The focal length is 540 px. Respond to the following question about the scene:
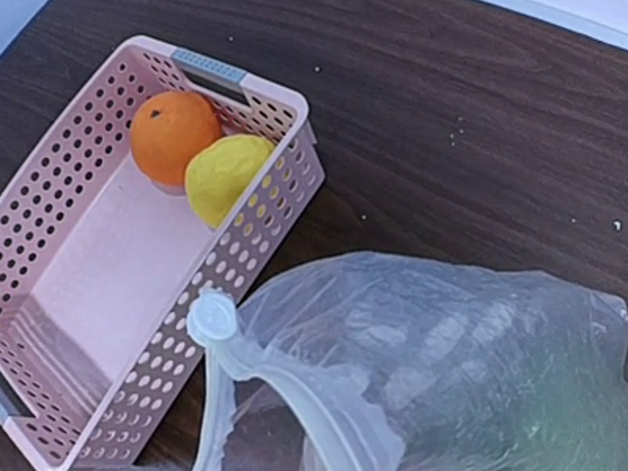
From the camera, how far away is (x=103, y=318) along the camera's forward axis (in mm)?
409

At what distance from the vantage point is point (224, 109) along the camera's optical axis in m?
0.42

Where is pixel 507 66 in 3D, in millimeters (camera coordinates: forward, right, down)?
(404, 157, -139)

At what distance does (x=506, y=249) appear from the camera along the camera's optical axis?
345 mm

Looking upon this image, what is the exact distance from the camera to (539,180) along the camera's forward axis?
35.8 cm

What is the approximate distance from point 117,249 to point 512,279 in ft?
1.03

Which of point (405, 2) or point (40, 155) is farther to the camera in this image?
point (405, 2)

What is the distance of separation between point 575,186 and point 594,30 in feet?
0.53

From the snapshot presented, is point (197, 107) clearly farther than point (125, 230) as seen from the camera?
No

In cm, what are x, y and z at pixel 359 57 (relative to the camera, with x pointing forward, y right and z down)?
(44.9, 3.9, -15.6)

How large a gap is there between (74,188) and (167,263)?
12.0cm

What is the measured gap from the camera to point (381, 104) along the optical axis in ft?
1.38

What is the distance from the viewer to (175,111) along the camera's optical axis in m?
0.39

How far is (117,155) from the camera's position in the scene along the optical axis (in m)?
0.47

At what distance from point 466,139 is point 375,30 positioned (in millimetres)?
146

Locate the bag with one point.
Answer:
[477, 410]

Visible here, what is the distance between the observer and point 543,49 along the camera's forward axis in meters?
0.40

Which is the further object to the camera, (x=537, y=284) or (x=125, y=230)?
(x=125, y=230)

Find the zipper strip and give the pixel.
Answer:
[296, 402]
